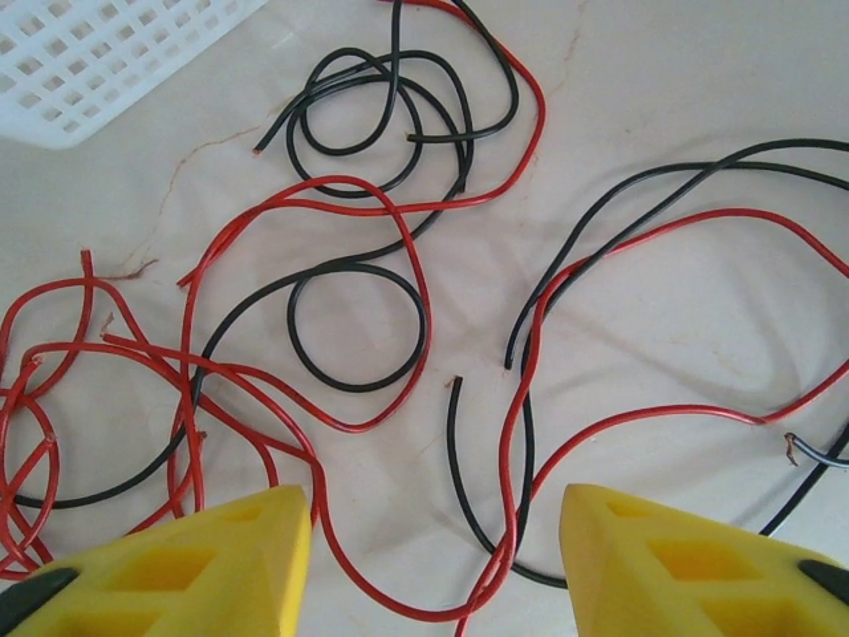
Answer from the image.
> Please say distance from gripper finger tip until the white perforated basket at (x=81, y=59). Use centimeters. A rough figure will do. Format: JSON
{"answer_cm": 20}
